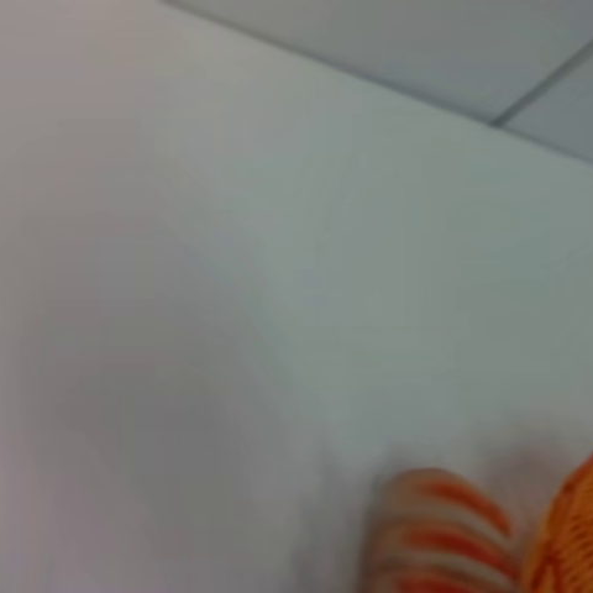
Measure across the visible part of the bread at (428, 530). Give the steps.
True size: about 5.2 cm
Endpoints: (367, 530), (510, 530)
Size in pixels = 510 - 367 = 143 px
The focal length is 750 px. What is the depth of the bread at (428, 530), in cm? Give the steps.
Depth = focal length * true size / size in pixels = 750 * 5.2 / 143 = 27.3 cm
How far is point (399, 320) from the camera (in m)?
0.350
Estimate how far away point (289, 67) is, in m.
0.390
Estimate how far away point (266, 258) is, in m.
0.308
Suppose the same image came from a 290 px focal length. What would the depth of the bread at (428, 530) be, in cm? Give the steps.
Depth = focal length * true size / size in pixels = 290 * 5.2 / 143 = 10.5 cm
